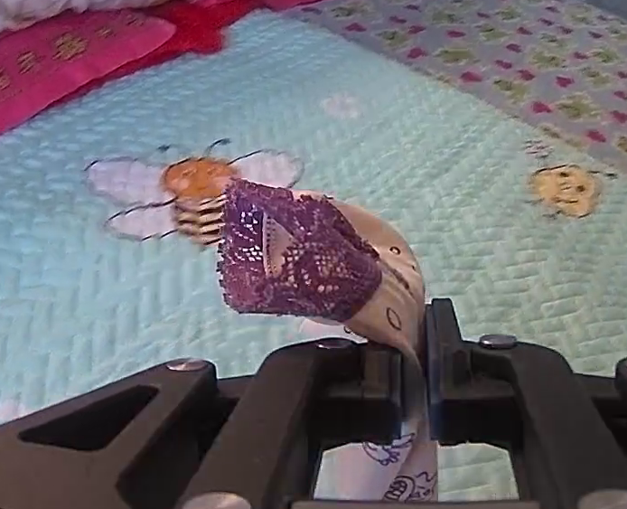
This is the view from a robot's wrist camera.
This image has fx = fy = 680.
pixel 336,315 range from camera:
11.4 cm
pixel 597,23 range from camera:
115.4 cm
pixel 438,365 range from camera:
10.6 cm
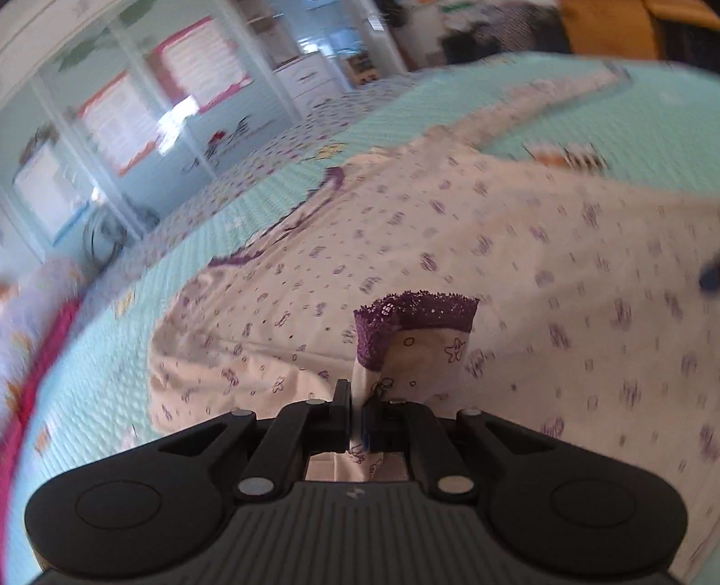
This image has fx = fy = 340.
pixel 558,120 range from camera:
37.7 cm
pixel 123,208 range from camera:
182.9 cm
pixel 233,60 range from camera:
167.3 cm
